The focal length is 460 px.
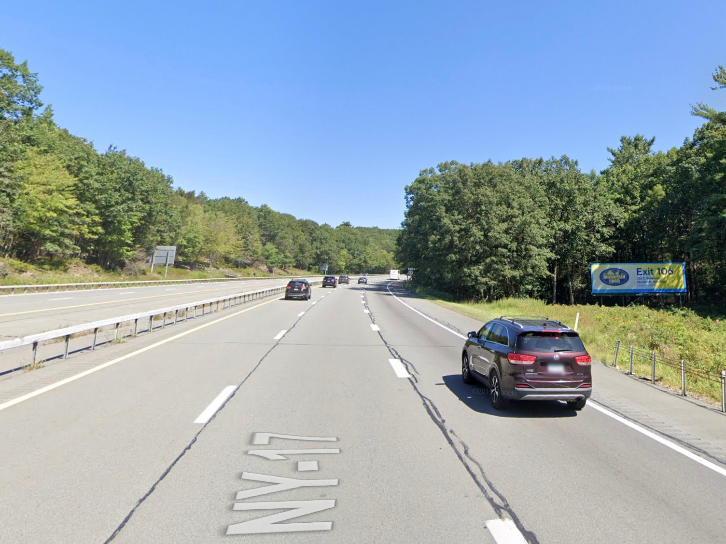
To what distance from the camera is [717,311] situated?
39.3 m

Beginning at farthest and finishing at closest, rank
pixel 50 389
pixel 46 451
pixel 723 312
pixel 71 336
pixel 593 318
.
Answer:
pixel 723 312 → pixel 593 318 → pixel 71 336 → pixel 50 389 → pixel 46 451

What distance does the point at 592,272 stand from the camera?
41775 mm

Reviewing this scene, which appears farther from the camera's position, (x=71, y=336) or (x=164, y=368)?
(x=71, y=336)

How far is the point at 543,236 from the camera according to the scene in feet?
144

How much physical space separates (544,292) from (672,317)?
27447 millimetres

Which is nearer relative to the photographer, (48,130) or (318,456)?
(318,456)

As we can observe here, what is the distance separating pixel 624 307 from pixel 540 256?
824 centimetres

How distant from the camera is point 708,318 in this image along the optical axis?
3181 cm

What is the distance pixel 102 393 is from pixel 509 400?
23.2 ft

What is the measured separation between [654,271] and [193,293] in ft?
134

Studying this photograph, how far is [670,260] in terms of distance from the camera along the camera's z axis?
50.4 m

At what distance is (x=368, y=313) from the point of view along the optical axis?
28.0m

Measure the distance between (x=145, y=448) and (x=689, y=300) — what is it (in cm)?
5698

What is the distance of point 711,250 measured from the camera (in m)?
38.1

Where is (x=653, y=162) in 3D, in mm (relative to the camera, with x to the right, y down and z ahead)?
(34129, -12827, 53216)

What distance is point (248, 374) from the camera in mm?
9844

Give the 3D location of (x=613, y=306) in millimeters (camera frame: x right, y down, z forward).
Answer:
(26286, 3571, 47665)

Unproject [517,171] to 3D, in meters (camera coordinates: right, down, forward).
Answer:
(20.95, -13.62, 61.56)

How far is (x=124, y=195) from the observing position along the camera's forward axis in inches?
2337

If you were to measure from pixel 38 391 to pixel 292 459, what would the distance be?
5.52 meters

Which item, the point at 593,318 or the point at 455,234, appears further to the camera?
the point at 455,234

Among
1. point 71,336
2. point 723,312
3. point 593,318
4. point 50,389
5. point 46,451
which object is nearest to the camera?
point 46,451
